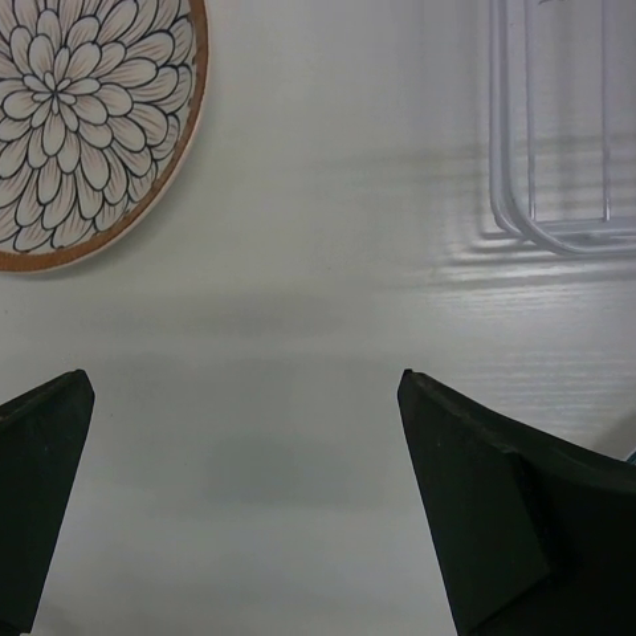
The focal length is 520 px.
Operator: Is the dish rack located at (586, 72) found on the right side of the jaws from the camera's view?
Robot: Yes.
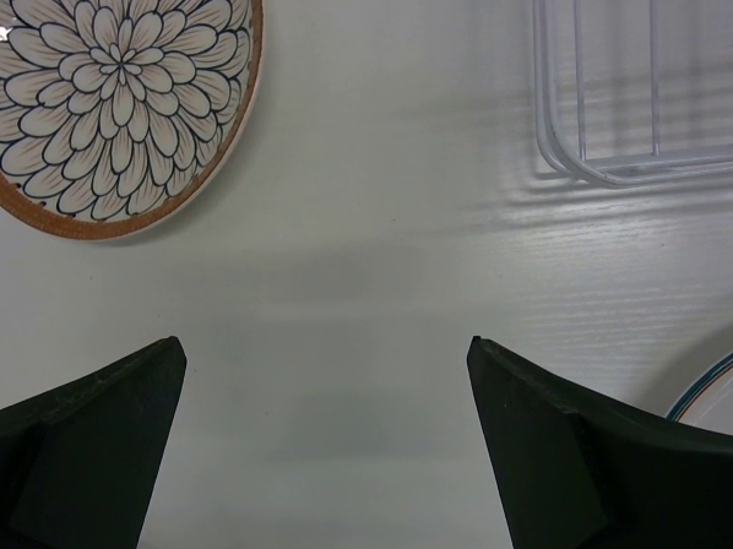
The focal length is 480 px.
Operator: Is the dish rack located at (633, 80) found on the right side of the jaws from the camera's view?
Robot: Yes.
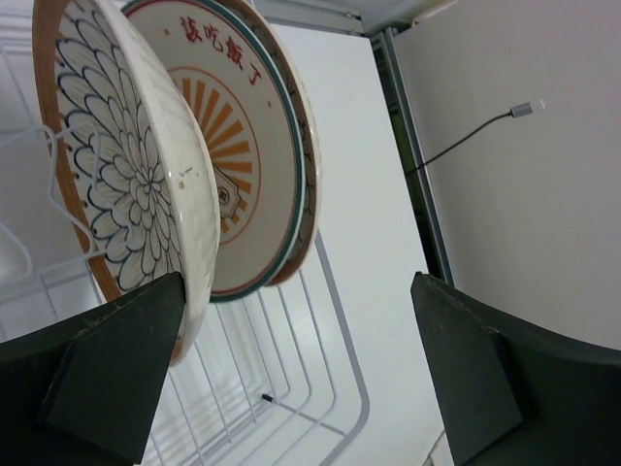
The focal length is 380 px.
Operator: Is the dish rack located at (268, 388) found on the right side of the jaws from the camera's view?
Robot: No.
